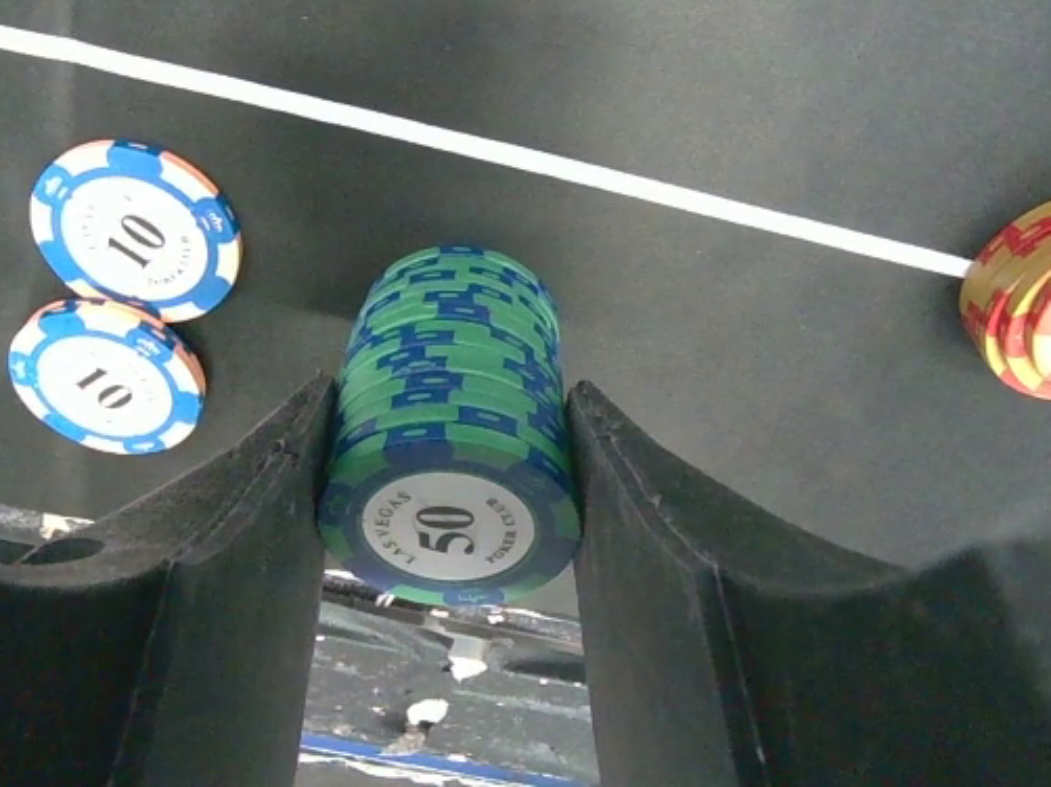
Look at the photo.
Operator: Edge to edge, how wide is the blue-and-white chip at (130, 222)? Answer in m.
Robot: around 0.04 m
